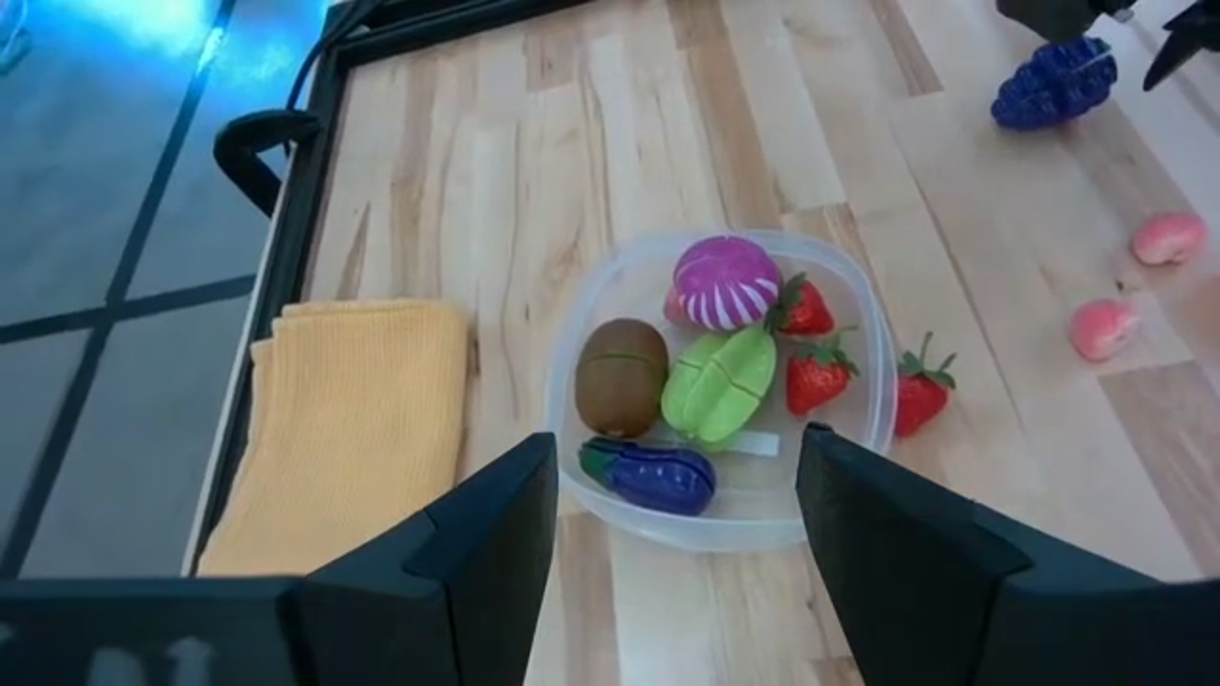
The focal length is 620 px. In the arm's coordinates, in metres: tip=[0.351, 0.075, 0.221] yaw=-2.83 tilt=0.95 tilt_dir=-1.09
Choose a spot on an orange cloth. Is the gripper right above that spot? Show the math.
Orange cloth: at (344, 429)
Where the gripper would land: (749, 642)
Offset right in the image ≈ -0.223 m
Offset up in the image ≈ 0.118 m
Image right, in the arm's axes = (cos(yaw), sin(yaw)) = (cos(-2.83), sin(-2.83)) = (-0.952, -0.307)
Image up, in the arm's axes = (-sin(yaw), cos(yaw)) = (0.307, -0.952)
Move = offset right × image right + offset up × image up = -0.223 × (-0.952, -0.307) + 0.118 × (0.307, -0.952) = (0.249, -0.044) m
Goal = tip + move = (0.351, 0.075) + (0.249, -0.044) = (0.600, 0.031) m
Distance to move = √(0.249² + (-0.044)²) = 0.253 m
Lined up (within 0.02 m)? 0.253 ≥ 0.02, so no
